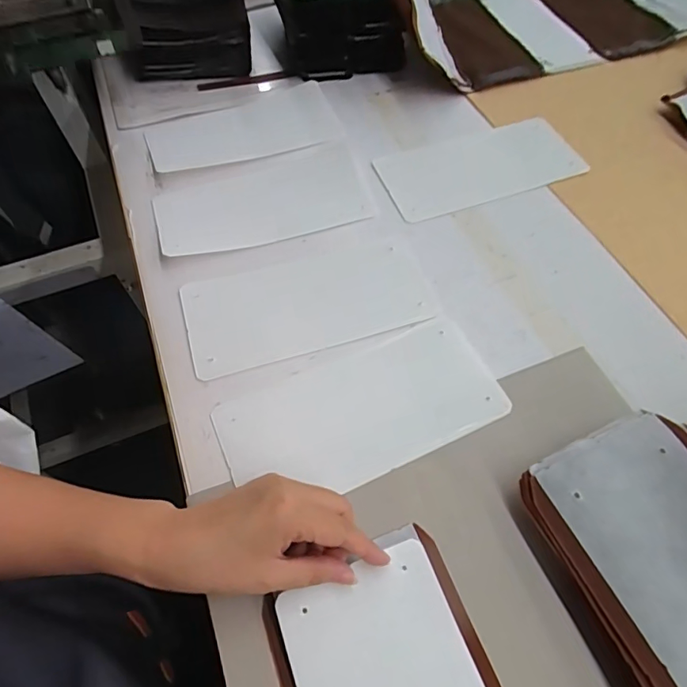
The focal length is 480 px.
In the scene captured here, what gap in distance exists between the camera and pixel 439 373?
1.385 feet

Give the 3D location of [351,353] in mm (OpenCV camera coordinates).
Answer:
(7, 9, 437)

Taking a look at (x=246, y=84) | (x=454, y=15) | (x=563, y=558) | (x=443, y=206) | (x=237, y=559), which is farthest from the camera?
(x=454, y=15)

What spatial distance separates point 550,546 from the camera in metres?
0.334

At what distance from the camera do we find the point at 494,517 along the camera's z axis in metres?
0.389

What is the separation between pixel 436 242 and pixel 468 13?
1.637ft

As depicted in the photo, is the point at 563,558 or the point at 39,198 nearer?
the point at 563,558

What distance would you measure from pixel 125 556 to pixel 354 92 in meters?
0.604

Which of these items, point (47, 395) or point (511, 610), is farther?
point (47, 395)

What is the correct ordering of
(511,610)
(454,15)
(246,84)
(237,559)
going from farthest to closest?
(454,15)
(246,84)
(511,610)
(237,559)

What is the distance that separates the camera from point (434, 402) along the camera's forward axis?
407 millimetres

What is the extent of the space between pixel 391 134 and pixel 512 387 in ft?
1.163

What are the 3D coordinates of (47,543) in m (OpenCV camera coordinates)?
(-0.186, 0.125, 0.298)

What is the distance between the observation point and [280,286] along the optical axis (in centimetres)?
47.6

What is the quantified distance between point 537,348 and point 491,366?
0.161 ft

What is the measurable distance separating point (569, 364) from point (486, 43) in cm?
55.5

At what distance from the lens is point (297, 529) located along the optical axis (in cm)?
29.8

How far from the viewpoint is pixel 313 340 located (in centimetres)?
44.0

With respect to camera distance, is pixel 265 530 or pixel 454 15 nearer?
pixel 265 530

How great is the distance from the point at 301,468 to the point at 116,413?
0.761 metres

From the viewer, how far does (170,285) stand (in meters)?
0.468

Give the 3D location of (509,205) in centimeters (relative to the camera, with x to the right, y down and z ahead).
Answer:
(18.5, -15.4, 53.1)

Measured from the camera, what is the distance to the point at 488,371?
1.389 feet
